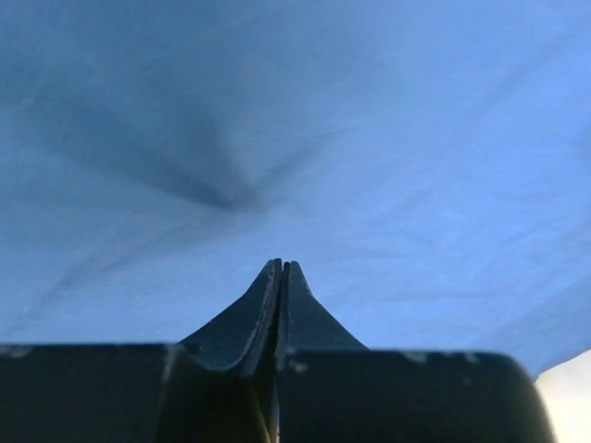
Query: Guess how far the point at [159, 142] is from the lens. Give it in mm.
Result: 128 millimeters
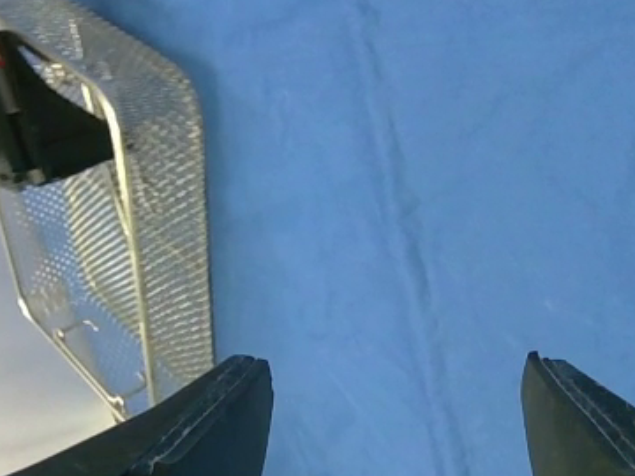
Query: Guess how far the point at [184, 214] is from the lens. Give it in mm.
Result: 483 millimeters
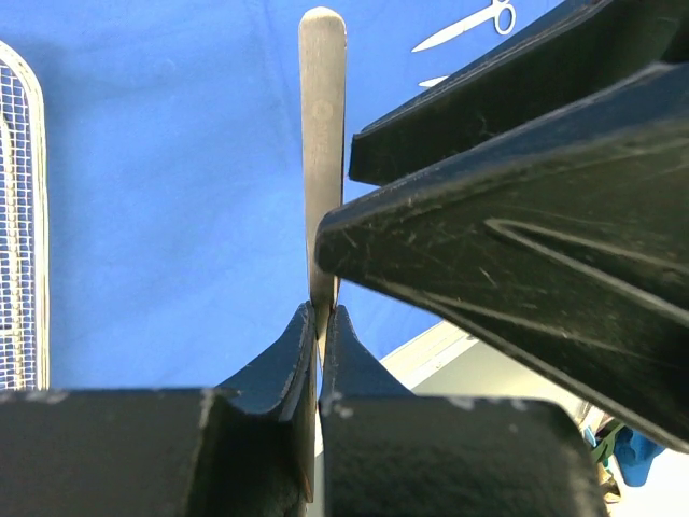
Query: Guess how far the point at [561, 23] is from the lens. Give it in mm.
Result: 89 millimeters
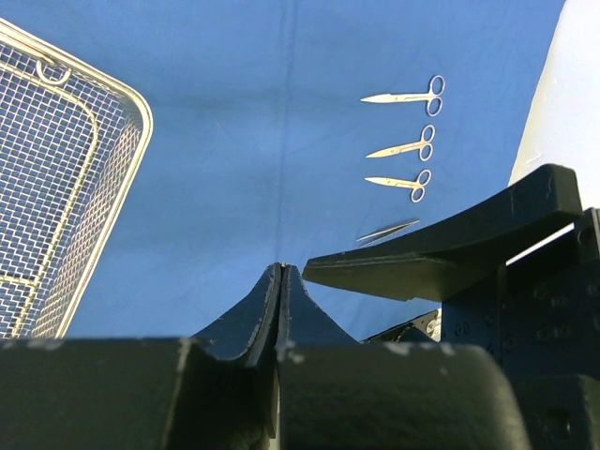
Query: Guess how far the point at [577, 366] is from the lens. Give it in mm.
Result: 110 millimeters
